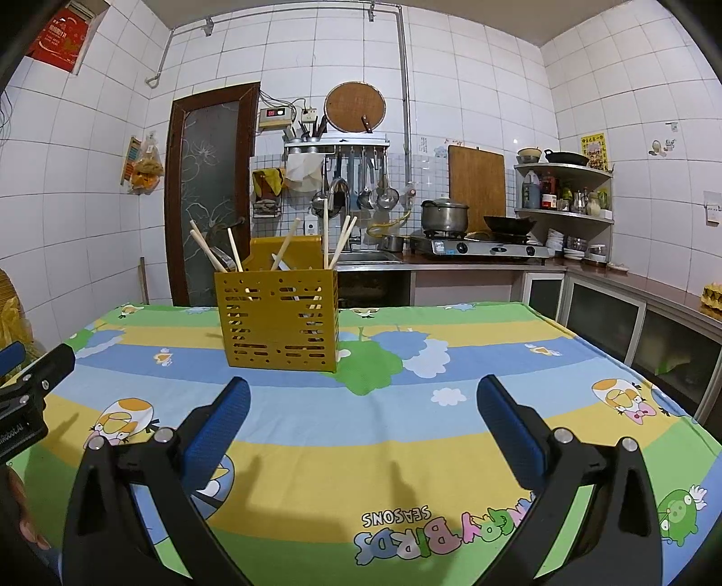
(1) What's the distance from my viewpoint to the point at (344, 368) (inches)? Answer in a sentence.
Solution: It's about 13.7 inches away.
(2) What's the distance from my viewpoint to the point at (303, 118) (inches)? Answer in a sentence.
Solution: It's about 53.8 inches away.
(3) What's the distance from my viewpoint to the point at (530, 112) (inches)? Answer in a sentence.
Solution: It's about 59.5 inches away.
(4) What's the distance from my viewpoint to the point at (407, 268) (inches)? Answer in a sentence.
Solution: It's about 43.1 inches away.
